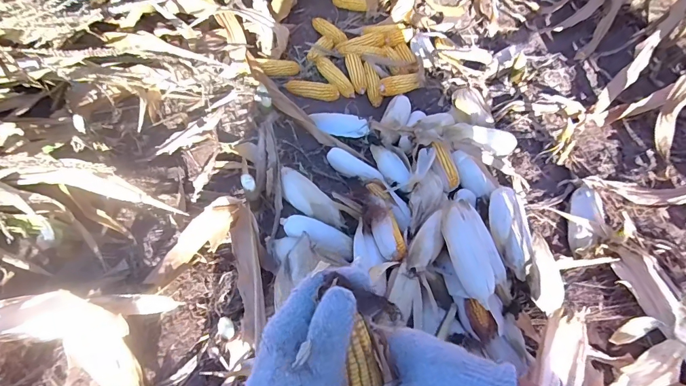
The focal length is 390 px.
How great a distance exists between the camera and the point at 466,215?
794mm

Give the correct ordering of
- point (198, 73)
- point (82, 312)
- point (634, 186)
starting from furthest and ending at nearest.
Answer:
point (198, 73) > point (634, 186) > point (82, 312)

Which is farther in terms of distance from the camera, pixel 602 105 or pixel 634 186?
pixel 602 105

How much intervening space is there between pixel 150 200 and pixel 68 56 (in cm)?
35.7

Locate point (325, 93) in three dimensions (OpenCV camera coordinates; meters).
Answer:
(-0.056, -0.310, 1.216)

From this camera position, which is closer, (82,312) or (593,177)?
(82,312)

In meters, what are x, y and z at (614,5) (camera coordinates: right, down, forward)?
(0.968, -0.668, 1.391)

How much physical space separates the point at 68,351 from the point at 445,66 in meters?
1.217

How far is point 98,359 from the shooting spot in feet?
2.354

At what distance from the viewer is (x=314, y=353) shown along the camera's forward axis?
277 millimetres

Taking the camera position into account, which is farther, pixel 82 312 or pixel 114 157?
pixel 114 157

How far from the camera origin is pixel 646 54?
112.0 centimetres

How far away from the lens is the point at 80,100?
3.580 ft

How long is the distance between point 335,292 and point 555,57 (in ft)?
4.655

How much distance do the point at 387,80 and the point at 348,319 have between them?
1.034 meters

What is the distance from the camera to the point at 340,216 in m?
0.902

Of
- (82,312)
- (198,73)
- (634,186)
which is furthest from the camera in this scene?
(198,73)

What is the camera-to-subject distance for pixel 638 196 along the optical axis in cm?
99.0

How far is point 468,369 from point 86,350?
71.4 cm

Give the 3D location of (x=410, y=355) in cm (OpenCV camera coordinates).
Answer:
(5.7, 13.7, 32.9)

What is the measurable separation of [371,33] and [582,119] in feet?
2.407

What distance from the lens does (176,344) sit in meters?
0.783

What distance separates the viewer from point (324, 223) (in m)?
0.888
